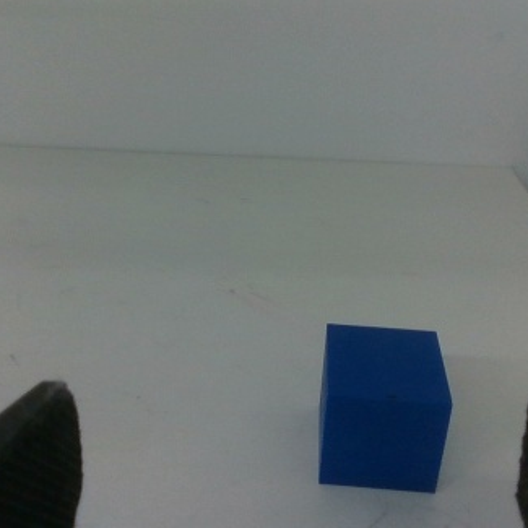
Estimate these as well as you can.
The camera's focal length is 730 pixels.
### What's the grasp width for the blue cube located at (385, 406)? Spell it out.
Five centimetres.

